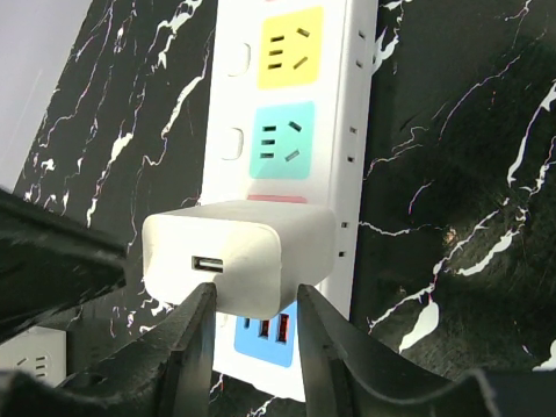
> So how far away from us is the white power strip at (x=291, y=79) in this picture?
208 millimetres
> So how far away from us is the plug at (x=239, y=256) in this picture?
142 millimetres
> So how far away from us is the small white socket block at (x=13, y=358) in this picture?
316 millimetres
